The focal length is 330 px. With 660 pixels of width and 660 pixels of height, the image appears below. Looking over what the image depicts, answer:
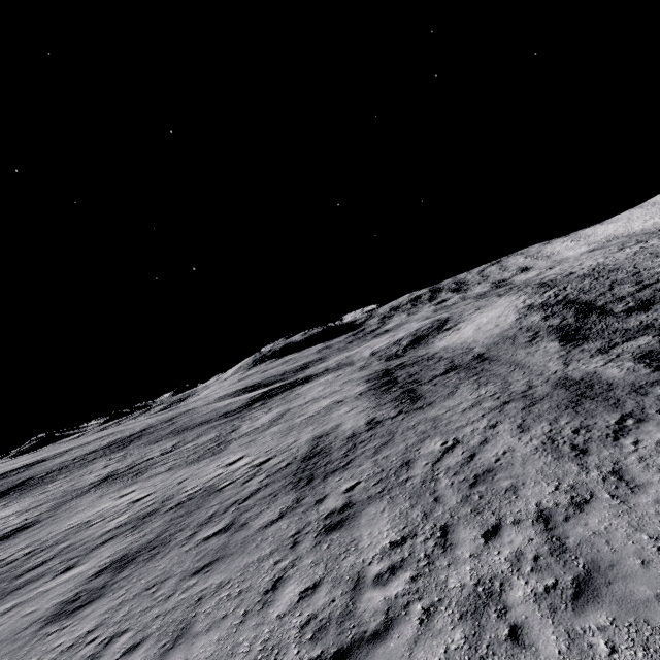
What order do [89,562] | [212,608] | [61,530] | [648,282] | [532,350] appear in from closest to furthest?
[212,608]
[89,562]
[61,530]
[532,350]
[648,282]

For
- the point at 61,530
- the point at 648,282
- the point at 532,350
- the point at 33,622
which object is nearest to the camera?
the point at 33,622

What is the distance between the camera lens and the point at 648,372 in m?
12.8

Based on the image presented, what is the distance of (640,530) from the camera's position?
19.4ft

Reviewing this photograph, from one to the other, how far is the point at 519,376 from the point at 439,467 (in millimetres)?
9930

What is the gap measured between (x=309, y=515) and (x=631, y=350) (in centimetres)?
1734

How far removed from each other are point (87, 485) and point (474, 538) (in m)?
32.5

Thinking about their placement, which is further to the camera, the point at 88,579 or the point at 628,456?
the point at 88,579

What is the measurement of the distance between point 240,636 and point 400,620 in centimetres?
328

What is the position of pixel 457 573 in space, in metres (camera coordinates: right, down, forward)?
(2.44, 4.67, 6.31)

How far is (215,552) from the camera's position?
10234 millimetres

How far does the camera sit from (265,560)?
29.2 feet

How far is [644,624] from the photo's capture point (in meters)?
4.46

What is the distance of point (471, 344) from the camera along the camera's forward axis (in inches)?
1209

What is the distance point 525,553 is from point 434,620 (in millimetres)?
2178

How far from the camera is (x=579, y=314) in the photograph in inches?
1066

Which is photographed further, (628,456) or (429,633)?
(628,456)

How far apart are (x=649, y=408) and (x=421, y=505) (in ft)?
25.1

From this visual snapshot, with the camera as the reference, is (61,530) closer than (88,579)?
No

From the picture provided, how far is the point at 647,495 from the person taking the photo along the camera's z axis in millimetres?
6660

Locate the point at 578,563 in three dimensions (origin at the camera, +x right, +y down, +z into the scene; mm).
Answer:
(4263, 4015, 5672)

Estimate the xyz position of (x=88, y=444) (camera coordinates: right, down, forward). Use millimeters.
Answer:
(-37900, 18021, 51719)

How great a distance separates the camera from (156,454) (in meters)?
30.8
